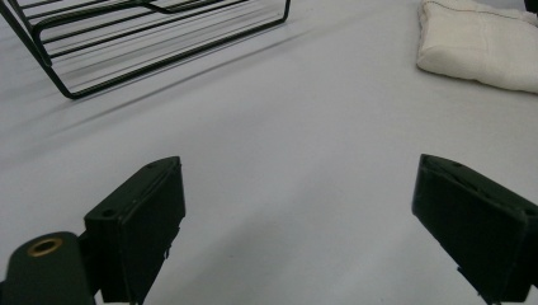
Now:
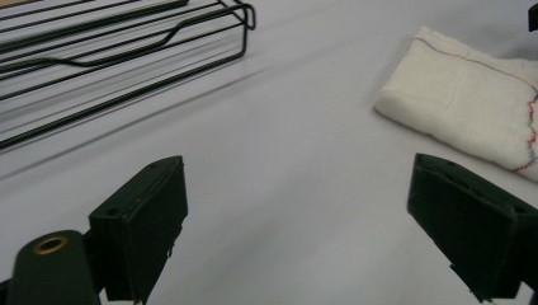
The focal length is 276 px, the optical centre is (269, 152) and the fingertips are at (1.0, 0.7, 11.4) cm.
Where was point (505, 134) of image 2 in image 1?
out of view
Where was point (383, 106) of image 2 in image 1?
[429, 61]
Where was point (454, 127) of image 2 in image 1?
[500, 67]
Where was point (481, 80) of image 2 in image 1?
[501, 26]
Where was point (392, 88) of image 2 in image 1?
[433, 44]
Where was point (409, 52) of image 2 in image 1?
[430, 14]
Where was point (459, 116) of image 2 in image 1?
[501, 57]
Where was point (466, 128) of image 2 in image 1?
[510, 66]
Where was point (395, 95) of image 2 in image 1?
[440, 49]
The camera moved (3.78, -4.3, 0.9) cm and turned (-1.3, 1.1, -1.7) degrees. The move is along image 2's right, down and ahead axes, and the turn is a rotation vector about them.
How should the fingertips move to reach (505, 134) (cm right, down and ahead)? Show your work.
In image 1: out of view, so can't triangulate
Estimated depth: about 20.2 cm
Right of the camera: about 17.5 cm
Down from the camera: about -1.4 cm
Offset = (right, down, depth) - fingertips = (17.5, -1.4, 20.2) - (1.0, 0.7, 11.4) = (16.5, -2.1, 8.8) cm
If I closed now, would that point be between the fingertips? no
